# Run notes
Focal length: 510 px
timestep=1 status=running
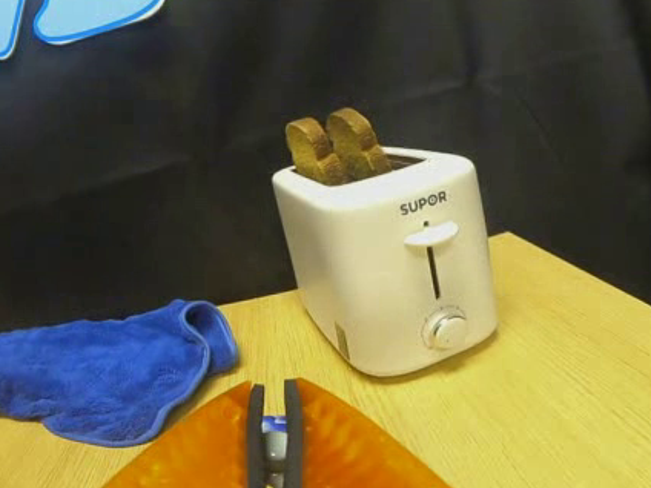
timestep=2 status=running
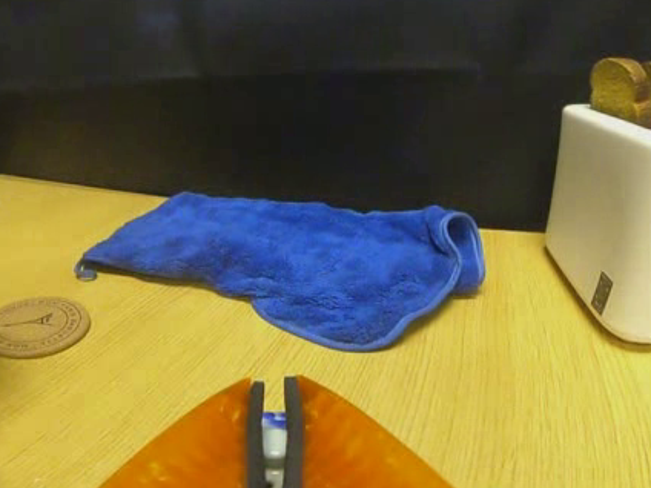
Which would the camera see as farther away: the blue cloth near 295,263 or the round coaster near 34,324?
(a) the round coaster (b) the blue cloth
b
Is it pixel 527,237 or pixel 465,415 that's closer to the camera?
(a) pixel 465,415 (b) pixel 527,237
a
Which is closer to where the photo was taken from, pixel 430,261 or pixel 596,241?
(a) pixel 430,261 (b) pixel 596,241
b
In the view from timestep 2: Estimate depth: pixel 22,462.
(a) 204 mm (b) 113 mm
a
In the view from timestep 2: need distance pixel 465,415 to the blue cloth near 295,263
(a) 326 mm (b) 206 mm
b
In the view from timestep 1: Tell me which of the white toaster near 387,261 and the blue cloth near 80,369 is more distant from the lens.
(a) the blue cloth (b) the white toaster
a
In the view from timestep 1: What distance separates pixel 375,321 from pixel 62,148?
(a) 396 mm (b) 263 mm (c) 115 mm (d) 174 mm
a
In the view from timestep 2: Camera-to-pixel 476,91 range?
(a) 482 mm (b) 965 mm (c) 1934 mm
a
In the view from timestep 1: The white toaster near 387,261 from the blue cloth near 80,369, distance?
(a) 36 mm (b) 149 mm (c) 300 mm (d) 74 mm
c
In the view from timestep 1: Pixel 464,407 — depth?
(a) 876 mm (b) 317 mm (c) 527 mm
b
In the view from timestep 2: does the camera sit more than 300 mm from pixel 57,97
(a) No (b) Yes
b
